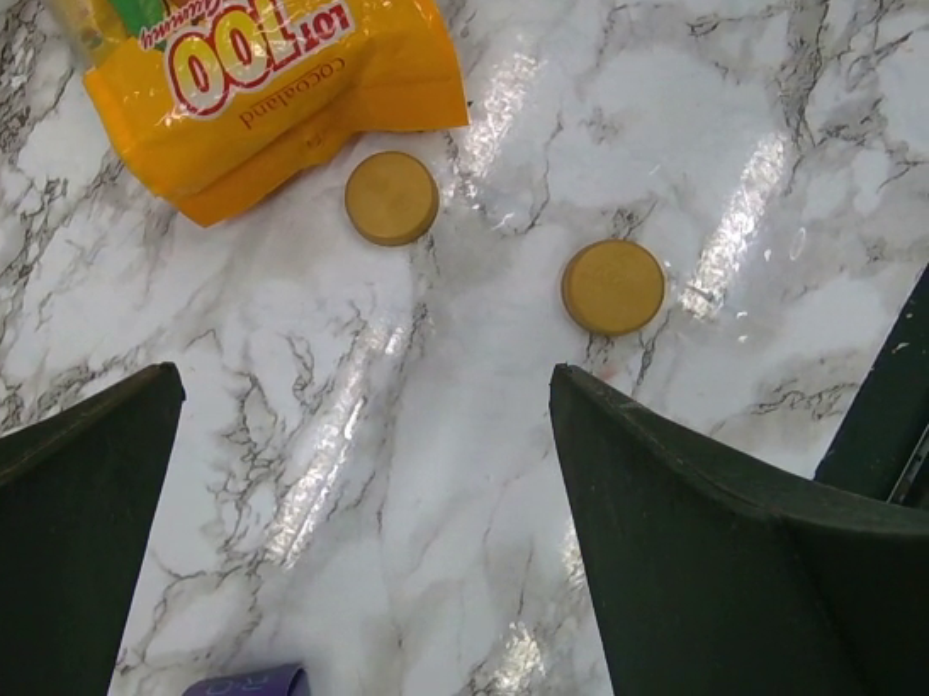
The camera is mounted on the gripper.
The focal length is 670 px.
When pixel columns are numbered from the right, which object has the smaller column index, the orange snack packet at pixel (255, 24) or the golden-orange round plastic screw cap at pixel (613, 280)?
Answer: the golden-orange round plastic screw cap
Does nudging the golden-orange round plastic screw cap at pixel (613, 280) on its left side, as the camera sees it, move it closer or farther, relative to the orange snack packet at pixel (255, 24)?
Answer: farther
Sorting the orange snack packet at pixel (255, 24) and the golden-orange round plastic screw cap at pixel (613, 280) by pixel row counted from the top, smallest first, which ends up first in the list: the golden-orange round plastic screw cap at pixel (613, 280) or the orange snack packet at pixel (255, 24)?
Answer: the orange snack packet
